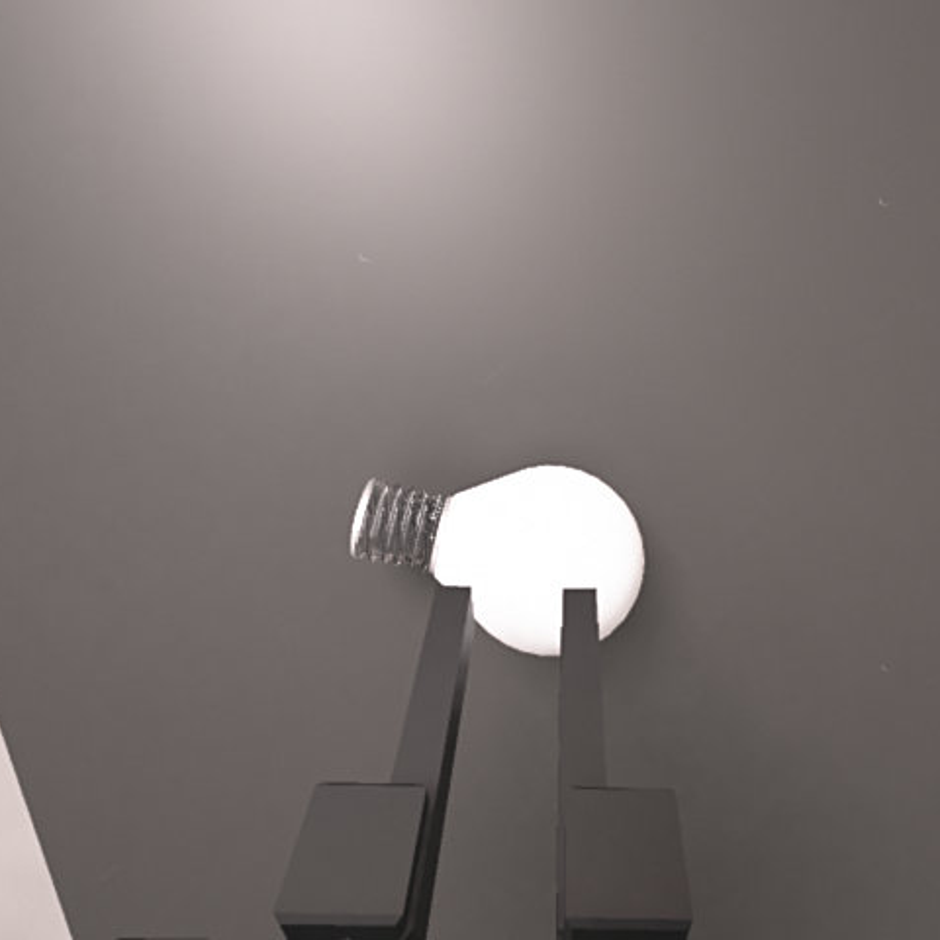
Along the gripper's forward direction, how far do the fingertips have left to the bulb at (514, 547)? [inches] Approximately 1 in.
